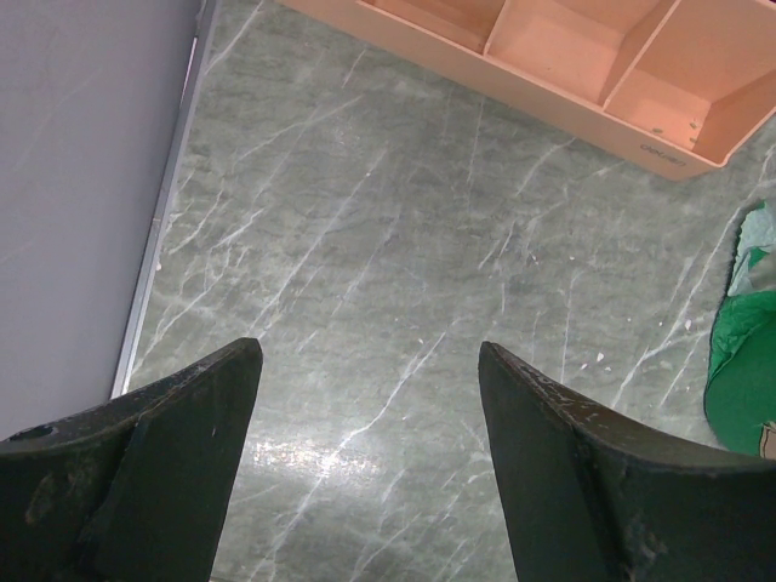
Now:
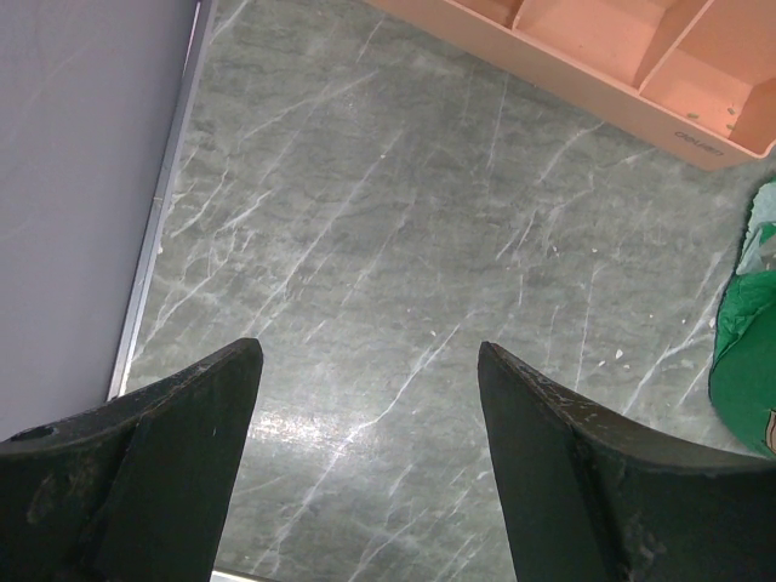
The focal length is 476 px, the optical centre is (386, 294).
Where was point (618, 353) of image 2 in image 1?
[600, 356]
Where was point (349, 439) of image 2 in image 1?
[342, 446]
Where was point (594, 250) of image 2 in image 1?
[572, 258]
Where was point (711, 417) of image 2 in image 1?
[692, 417]
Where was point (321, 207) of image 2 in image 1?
[311, 223]
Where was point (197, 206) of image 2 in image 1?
[193, 225]
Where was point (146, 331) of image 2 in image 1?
[145, 345]
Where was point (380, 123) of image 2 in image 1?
[365, 143]
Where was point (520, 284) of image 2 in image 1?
[502, 291]
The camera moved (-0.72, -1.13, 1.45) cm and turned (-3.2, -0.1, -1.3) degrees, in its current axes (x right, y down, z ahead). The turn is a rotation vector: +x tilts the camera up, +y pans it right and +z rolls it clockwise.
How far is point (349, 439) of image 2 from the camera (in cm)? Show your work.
Match in image 1: (342, 446)
Lens distortion: small
With the camera's turn undone = (342, 446) rotated by (3.2, 0.1, 1.3) degrees = (340, 416)
Shift in y = 416 - 439 = -23 px
Pixels from centre = 416 - 294 = 122 px
Depth = (focal length * move down - pixels from centre * move ahead) / shift = (476 * (-1.13) - 122 * 1.45) / (-23) = (-537.88 - 176.9) / (-23) = -714.78 / (-23) = 31.1 cm
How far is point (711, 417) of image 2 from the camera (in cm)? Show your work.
Match in image 1: (692, 417)
Lens distortion: small
With the camera's turn undone = (692, 417) rotated by (3.2, 0.1, 1.3) degrees = (687, 396)
Shift in x = 687 - 711 = -24 px
Pixels from centre = 687 - 386 = 301 px
Depth = (focal length * move right - pixels from centre * move ahead) / shift = (476 * (-0.72) - 301 * 1.45) / (-24) = (-342.72 - 436.45) / (-24) = -779.17 / (-24) = 32.5 cm
